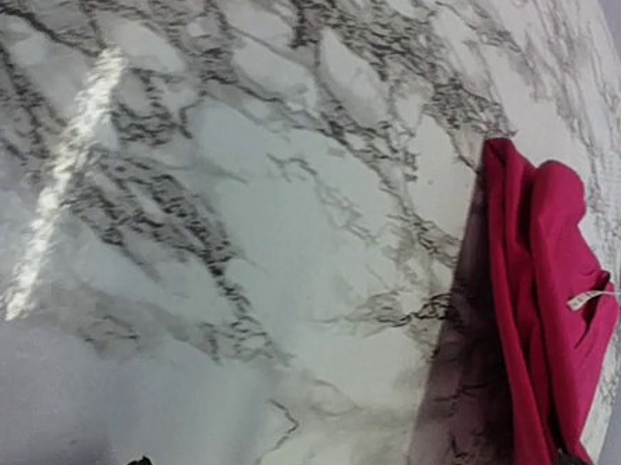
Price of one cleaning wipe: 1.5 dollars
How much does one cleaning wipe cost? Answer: One cleaning wipe costs 1.5 dollars.
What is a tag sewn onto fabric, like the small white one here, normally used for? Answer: Showing brand, size or care information
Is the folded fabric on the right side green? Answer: No, it's bright pinkish red.
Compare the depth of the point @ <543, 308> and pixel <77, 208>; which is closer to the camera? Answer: Pixel <77, 208>
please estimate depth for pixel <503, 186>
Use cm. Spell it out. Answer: Twenty-one centimetres
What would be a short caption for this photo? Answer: Bright fabric on a marbled surface
